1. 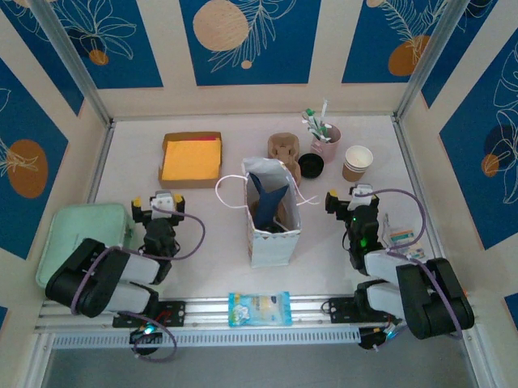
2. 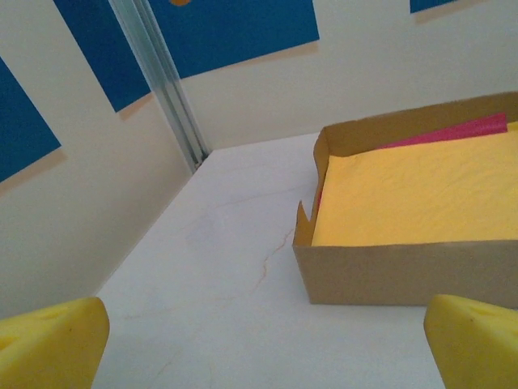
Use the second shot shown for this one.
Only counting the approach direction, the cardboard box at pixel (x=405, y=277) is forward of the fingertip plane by 3.4 inches.
